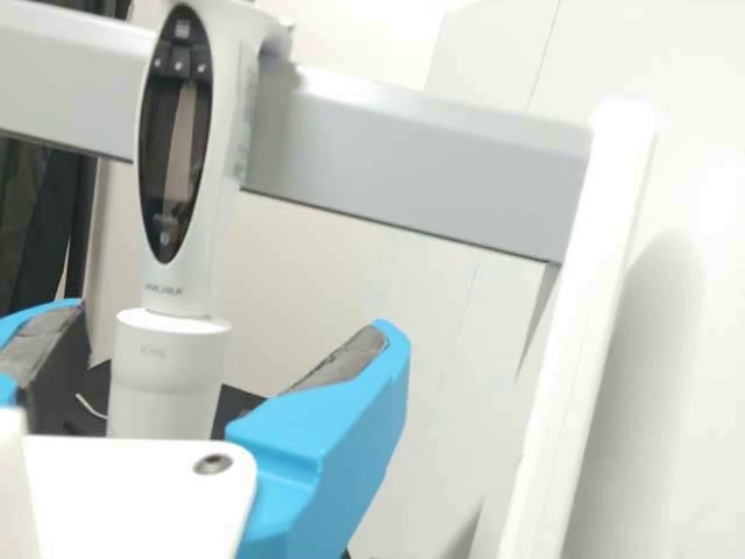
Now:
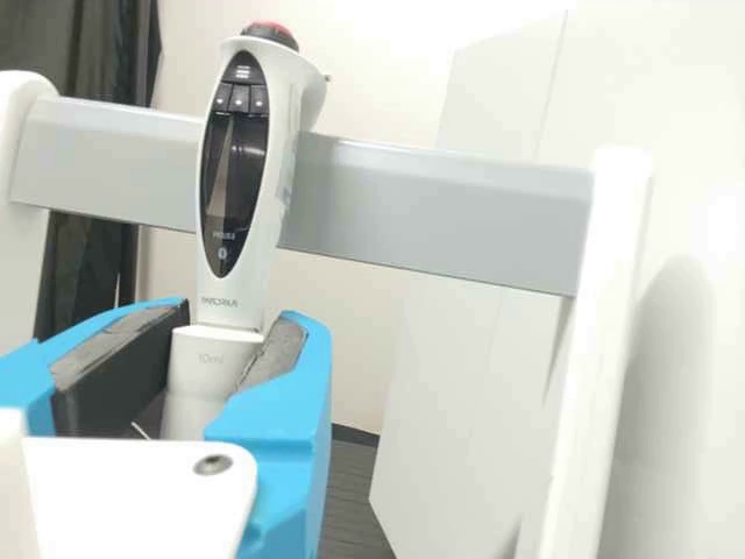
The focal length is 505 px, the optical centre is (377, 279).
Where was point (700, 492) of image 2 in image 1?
[675, 482]
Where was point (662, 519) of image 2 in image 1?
[632, 511]
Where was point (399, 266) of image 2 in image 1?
[371, 217]
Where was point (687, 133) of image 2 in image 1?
[689, 99]
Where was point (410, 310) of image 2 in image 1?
[377, 287]
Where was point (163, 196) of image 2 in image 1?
[102, 117]
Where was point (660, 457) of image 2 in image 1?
[634, 444]
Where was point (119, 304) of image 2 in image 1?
[68, 268]
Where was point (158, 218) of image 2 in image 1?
[95, 142]
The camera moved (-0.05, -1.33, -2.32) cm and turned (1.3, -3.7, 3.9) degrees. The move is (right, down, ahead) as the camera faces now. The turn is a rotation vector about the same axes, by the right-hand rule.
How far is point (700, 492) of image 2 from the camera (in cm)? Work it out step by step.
Match in image 1: (675, 482)
Lens distortion: small
Without the rotation = (675, 482) rotated by (-1.3, 3.7, -3.9) degrees = (738, 481)
Parallax in x = 738 - 700 = 38 px
Pixels from centre = 738 - 377 = 361 px
Depth = (focal length × move right - pixels from centre × move ahead) / parallax = (505 × (-0.05) - 361 × (-2.32)) / 38 = (-25.25 - (-837.52)) / 38 = 812.27 / 38 = 21.4 cm
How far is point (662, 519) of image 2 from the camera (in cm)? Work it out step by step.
Match in image 1: (632, 511)
Lens distortion: small
Without the rotation = (632, 511) rotated by (-1.3, 3.7, -3.9) degrees = (694, 514)
Parallax in x = 694 - 662 = 32 px
Pixels from centre = 694 - 377 = 317 px
Depth = (focal length × move right - pixels from centre × move ahead) / parallax = (505 × (-0.05) - 317 × (-2.32)) / 32 = (-25.25 - (-735.44)) / 32 = 710.19 / 32 = 22.2 cm
